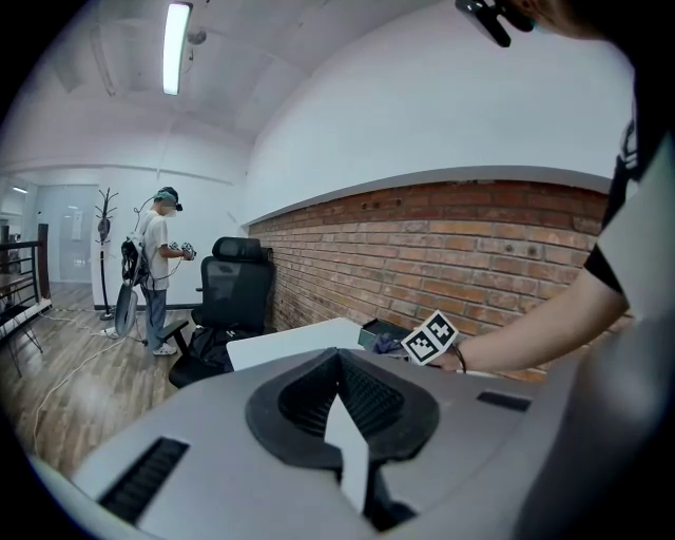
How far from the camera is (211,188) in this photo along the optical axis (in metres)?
2.022

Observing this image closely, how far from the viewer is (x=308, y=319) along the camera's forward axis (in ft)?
3.769

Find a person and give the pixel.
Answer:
[161,265]

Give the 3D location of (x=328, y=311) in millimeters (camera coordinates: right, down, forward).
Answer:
(-55, 271, 996)

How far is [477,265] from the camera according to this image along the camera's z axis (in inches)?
17.91

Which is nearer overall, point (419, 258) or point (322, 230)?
point (419, 258)

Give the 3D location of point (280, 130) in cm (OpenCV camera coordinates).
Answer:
(-66.9, -163.3, 145.2)

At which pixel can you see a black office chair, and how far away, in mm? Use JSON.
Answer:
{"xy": [234, 290], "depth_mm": 964}

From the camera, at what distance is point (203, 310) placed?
0.869m

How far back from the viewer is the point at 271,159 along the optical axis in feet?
4.956

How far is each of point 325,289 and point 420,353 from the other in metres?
0.791

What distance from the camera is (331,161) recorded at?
796mm

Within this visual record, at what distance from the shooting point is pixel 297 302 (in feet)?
4.130

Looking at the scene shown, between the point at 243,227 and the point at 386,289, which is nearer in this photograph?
the point at 386,289

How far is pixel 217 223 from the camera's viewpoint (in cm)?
220.8

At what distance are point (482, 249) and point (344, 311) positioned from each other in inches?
28.57

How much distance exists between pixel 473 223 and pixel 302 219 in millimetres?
1131

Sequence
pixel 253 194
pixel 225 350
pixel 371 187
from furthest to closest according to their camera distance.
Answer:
pixel 253 194, pixel 225 350, pixel 371 187

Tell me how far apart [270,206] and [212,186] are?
1707mm
